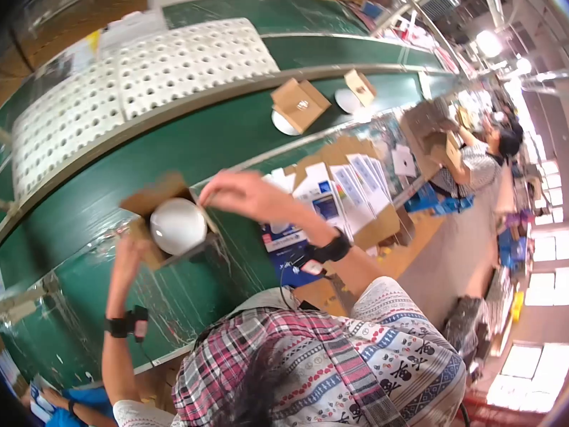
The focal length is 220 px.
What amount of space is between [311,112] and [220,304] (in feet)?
2.084

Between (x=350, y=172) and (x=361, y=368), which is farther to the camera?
(x=350, y=172)

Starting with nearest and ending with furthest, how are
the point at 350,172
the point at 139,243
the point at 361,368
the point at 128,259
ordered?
the point at 361,368
the point at 128,259
the point at 139,243
the point at 350,172

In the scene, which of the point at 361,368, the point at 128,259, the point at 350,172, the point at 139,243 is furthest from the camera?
the point at 350,172

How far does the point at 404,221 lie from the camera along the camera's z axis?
1.382 metres

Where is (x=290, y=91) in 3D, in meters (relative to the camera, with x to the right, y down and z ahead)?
(0.018, -0.365, 0.588)

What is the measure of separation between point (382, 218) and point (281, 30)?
868mm

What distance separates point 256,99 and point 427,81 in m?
1.302

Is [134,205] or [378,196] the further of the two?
[378,196]

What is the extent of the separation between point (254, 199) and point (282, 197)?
0.037 m

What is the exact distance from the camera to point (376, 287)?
312mm

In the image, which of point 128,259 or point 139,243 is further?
point 139,243

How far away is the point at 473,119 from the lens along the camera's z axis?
140.9 centimetres

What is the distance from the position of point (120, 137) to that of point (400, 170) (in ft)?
3.532

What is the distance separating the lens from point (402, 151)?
90.1 cm

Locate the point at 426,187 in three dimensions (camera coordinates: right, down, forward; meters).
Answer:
(1.048, -0.181, 1.366)

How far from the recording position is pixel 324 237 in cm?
31.6

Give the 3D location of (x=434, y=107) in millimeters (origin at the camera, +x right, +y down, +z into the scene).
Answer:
(743, -516, 801)

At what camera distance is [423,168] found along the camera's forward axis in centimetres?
96.7

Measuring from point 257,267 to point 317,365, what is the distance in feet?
1.512

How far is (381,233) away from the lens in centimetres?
67.1

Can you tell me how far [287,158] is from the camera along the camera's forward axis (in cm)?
66.0

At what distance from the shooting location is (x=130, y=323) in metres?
0.279
